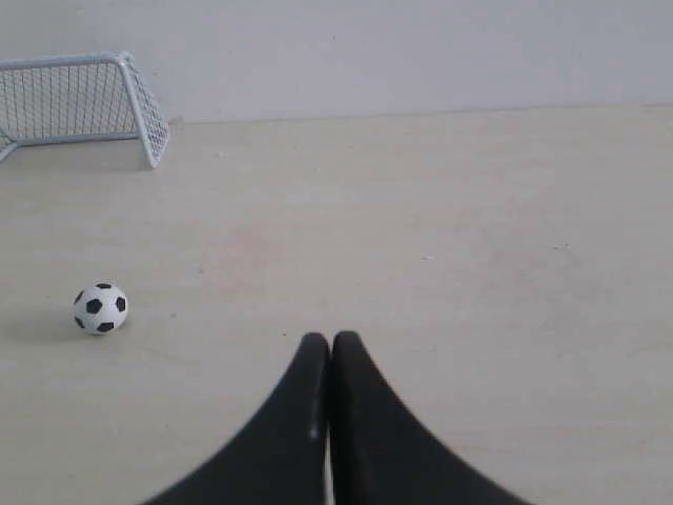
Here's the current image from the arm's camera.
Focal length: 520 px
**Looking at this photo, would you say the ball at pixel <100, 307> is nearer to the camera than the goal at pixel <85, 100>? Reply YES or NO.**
YES

